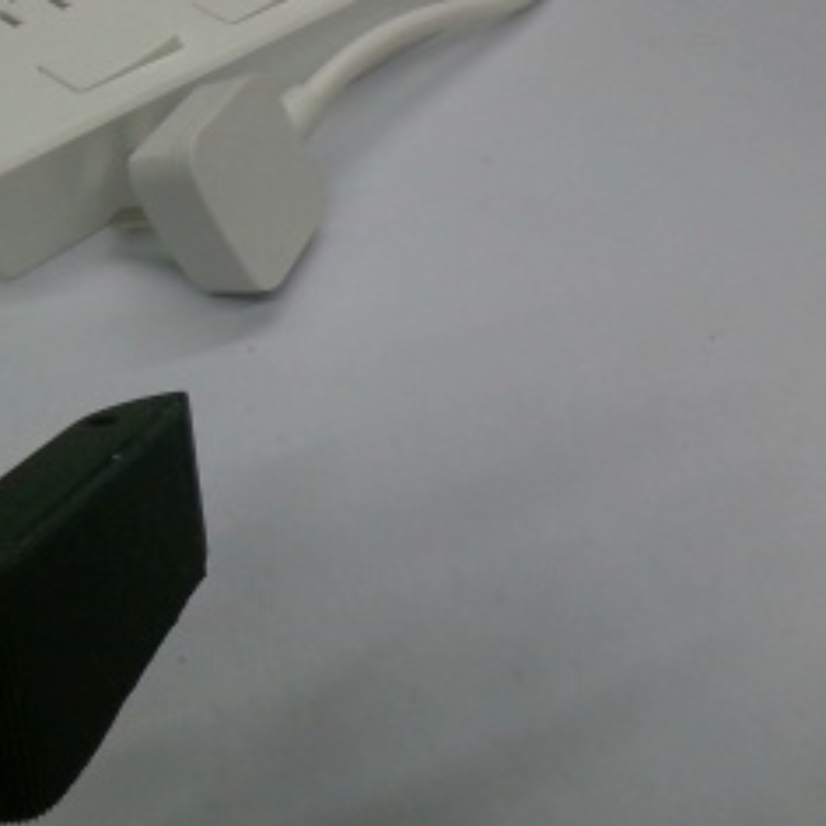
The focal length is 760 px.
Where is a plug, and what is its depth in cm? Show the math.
Position in the image: (225, 176)
Opposite edges: (190, 100), (276, 287)
Size in the image = √((276 - 190)² + (287 - 100)²) = 206 px
Actual size ≈ 4.0 cm
Distance = focal length × actual size / size in the image = 760 × 4.0 / 206 = 14.8 cm
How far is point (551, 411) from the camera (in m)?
0.162
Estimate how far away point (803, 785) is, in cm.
12.5
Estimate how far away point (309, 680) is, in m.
0.122
